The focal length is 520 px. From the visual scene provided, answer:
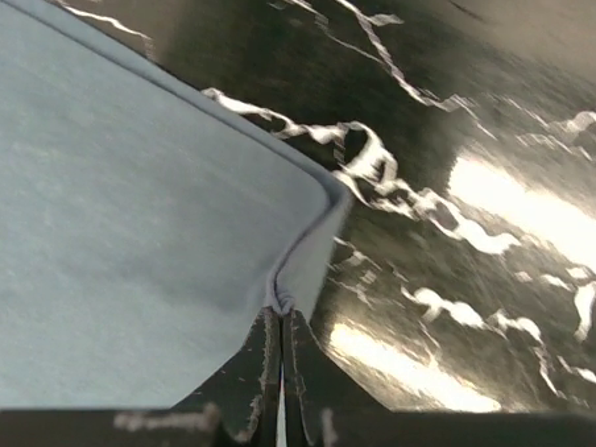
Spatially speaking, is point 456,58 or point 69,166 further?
point 69,166

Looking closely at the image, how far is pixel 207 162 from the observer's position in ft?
0.74

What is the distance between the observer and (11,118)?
0.795 feet

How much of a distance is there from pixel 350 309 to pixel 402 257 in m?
0.03

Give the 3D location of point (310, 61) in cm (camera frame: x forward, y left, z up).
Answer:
(20.8, -0.5, 6.4)

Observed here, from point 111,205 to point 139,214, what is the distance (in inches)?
0.57

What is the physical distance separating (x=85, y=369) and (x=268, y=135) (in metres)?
0.16

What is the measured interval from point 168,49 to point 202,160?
0.05m

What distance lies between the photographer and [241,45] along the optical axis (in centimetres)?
21.2

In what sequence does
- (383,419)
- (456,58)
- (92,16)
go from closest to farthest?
(383,419) → (456,58) → (92,16)

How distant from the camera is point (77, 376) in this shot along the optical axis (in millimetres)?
271

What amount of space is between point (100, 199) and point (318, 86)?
0.12m

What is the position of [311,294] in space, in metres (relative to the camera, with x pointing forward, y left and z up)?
(0.230, -0.006, -0.032)

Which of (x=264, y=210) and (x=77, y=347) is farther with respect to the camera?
(x=77, y=347)

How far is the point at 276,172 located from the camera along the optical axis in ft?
0.72

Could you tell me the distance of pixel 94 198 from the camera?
0.797ft

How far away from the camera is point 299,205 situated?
22.1 centimetres

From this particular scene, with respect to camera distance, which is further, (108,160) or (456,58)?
(108,160)

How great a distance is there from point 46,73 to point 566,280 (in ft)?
0.79

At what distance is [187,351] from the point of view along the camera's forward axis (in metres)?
0.25

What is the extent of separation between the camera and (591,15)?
18.4cm

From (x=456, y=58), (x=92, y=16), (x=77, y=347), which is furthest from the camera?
(x=77, y=347)

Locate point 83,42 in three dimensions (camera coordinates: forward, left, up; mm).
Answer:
(226, 93, 78)
